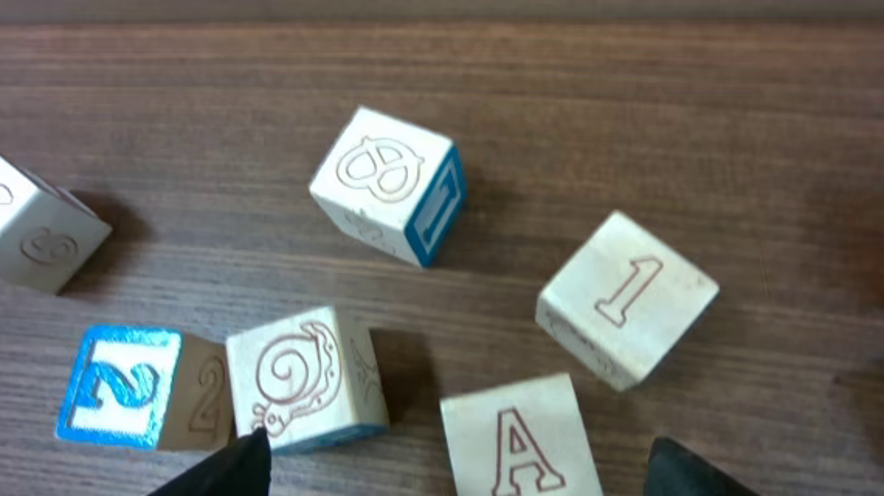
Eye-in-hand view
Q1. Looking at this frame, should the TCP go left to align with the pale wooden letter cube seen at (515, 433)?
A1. No

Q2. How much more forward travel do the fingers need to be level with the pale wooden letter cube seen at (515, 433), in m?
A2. The gripper's remaining advance to be level with the pale wooden letter cube seen at (515, 433) is 0.015 m.

